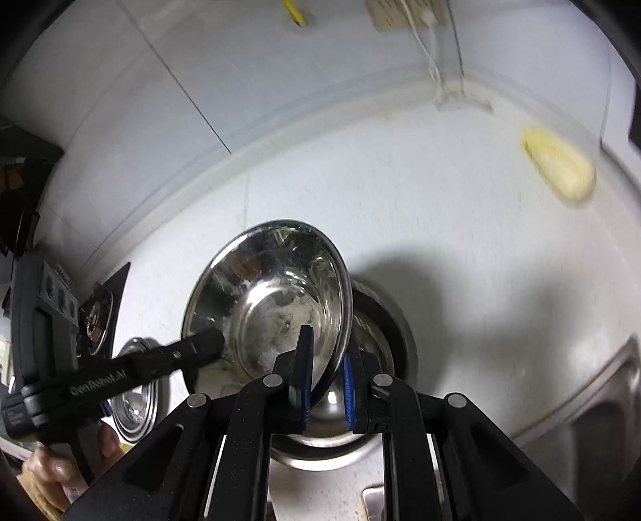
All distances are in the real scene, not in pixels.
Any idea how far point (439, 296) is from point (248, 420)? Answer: roughly 22.7 cm
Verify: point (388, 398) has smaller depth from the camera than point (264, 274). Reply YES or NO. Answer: YES
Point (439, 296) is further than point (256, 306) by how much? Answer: roughly 6.1 cm
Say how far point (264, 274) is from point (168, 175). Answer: roughly 52.7 cm
